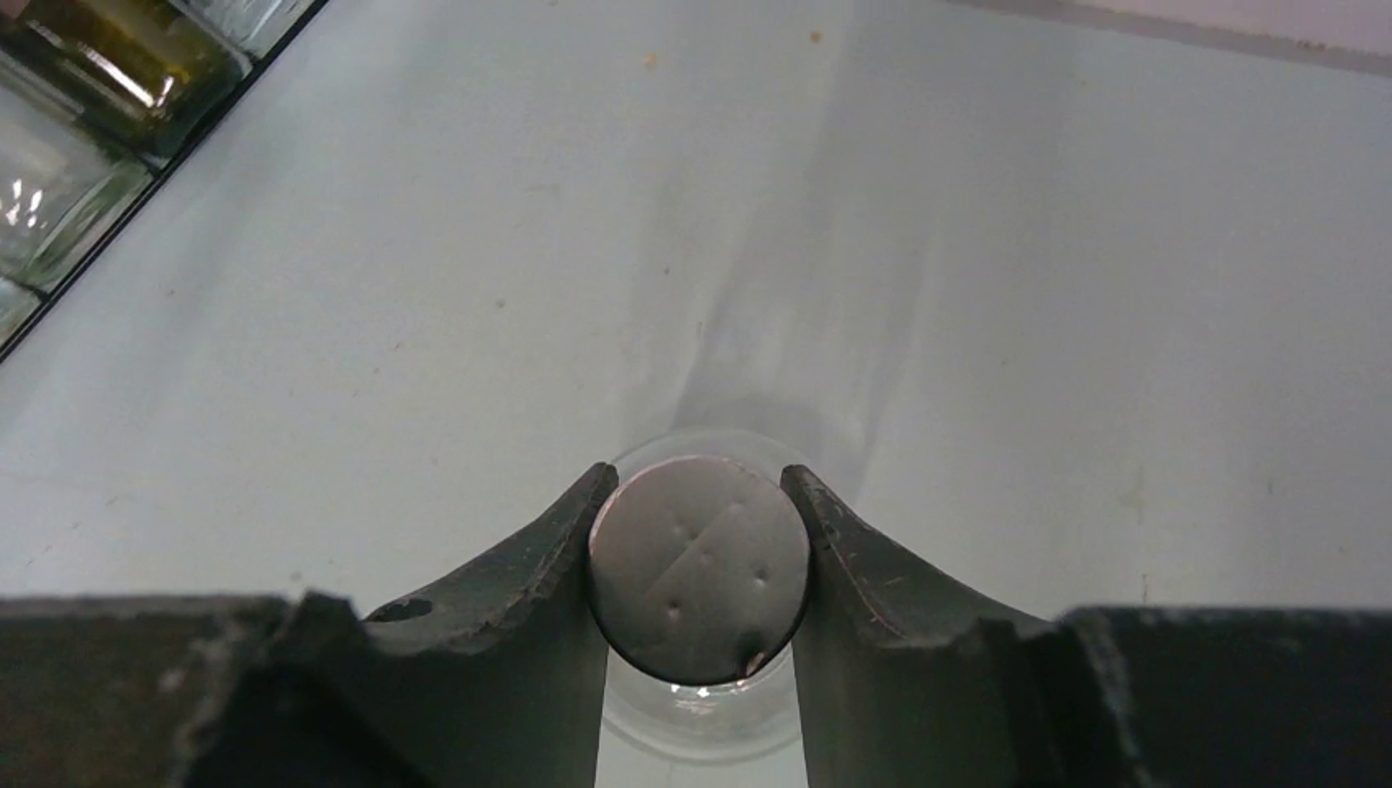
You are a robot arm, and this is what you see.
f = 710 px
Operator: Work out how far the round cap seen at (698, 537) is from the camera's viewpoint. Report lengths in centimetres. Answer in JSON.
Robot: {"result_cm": 9.9}
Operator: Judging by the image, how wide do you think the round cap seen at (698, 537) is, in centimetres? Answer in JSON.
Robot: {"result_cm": 3.0}
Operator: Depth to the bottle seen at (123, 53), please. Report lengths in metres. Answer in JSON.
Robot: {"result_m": 0.339}
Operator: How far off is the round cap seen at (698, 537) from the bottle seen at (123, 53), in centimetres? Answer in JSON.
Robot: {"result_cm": 41.3}
